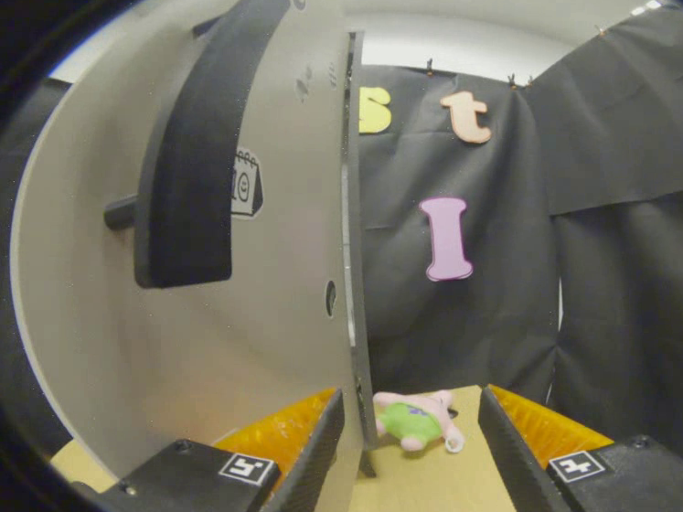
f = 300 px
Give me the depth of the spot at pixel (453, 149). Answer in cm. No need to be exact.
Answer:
That's 98 cm.
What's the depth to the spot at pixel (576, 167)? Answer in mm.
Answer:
That's 759 mm.
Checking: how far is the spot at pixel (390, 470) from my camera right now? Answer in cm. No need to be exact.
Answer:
Roughly 42 cm from the viewpoint.
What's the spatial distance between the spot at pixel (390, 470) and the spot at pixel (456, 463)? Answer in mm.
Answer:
Around 131 mm.
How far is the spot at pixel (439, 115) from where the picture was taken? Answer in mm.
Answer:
Looks like 984 mm.
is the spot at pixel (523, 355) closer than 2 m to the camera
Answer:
Yes
